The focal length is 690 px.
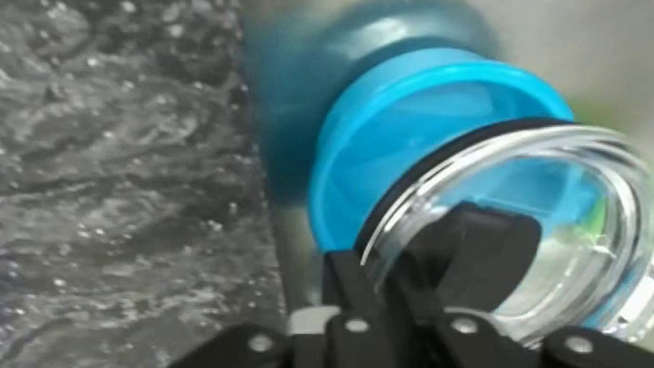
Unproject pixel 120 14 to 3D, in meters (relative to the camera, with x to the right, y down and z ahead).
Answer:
(-0.044, -0.036, 0.144)

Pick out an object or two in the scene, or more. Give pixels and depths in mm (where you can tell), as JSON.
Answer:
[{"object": "round clear lid", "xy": [575, 273]}, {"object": "blue bowl", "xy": [449, 72], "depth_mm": 280}]

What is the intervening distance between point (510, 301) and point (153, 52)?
0.402 feet

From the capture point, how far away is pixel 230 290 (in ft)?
0.627

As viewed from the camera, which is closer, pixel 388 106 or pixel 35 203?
pixel 35 203

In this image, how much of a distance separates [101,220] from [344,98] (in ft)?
0.542

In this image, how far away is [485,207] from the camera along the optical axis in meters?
0.184

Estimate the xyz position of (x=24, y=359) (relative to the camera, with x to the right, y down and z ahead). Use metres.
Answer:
(-0.090, 0.052, 0.194)

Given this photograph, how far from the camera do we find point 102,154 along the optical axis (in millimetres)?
162

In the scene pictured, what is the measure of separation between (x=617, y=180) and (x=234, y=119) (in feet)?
0.322

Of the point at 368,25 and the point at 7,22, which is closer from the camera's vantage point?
the point at 7,22

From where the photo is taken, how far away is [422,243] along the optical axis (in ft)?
0.588

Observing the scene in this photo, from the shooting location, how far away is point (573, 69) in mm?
333

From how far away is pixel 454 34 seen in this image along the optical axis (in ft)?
1.029

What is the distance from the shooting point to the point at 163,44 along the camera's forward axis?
0.149 meters

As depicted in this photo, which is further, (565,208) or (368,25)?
(368,25)

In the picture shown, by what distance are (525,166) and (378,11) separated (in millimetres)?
143

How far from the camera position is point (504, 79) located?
10.94 inches
